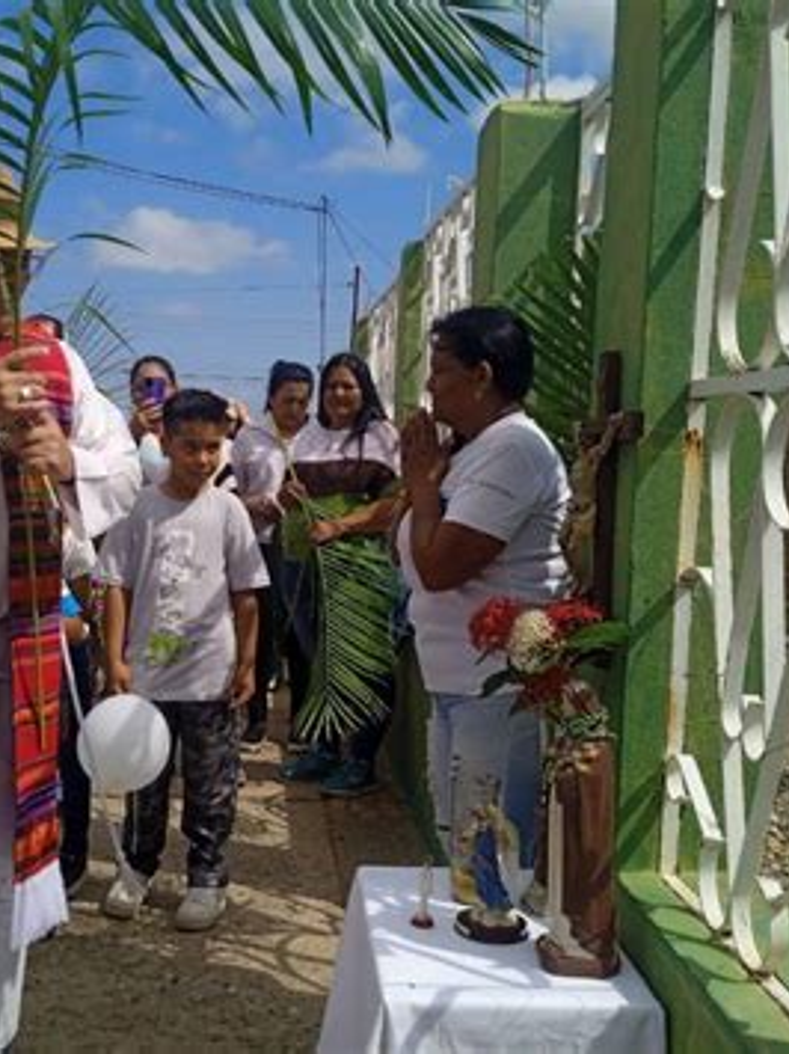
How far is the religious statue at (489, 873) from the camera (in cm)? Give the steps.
Edge pixels: (483, 778), (491, 943)
True span ≈ 29.9 cm
Span in the image = √((491 - 483)² + (943 - 778)²) = 165 px
Focal length ≈ 1260 px
Distance from the camera = focal length · true span / span in the image = 1260 · 29.9 / 165 = 228.3 cm
